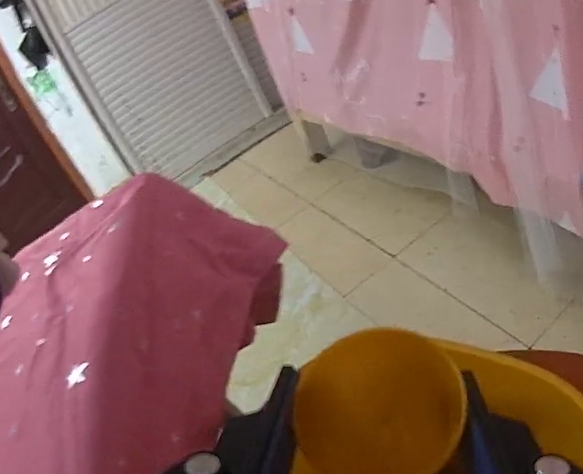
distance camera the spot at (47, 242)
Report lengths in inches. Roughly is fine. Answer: 14 in
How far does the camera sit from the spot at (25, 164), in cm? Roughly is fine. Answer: 242 cm
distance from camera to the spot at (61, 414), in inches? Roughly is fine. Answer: 7 in
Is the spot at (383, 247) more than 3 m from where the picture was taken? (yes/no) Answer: no
